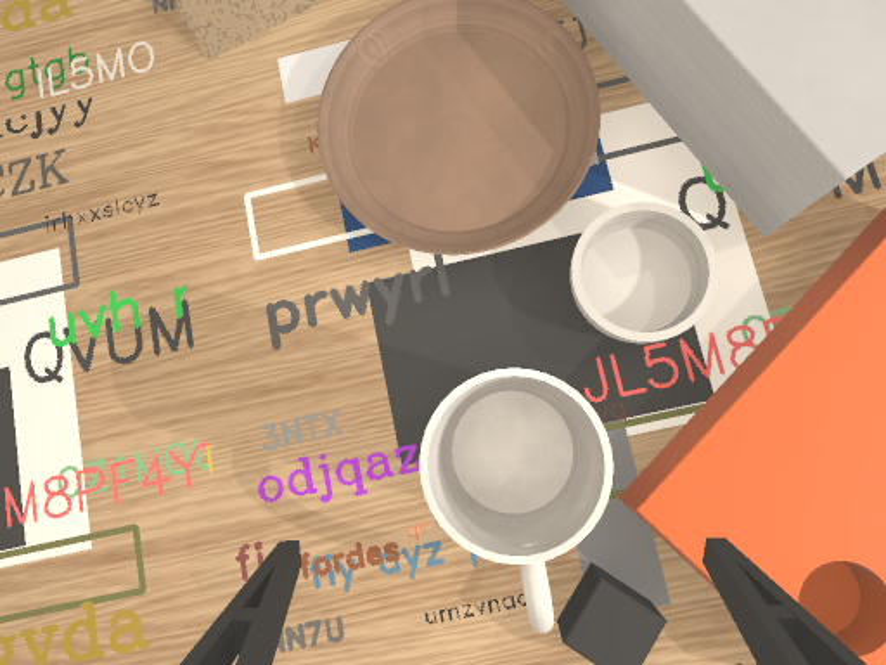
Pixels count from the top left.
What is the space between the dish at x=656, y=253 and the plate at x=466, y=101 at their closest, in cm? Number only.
2
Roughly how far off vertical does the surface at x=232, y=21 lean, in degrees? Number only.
63
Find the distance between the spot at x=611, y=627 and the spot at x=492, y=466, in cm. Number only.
9
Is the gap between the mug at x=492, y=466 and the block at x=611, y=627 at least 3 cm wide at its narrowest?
no
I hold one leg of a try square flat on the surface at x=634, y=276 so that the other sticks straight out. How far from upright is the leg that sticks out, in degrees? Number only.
0
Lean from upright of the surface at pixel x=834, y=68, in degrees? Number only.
90
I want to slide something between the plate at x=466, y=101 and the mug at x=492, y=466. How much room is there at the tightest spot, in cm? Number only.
7
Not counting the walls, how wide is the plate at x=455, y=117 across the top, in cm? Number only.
16
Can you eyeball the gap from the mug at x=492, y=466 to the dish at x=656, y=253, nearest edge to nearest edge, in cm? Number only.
4
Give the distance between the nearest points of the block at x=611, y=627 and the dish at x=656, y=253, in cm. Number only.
11
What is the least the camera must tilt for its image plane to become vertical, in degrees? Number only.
80
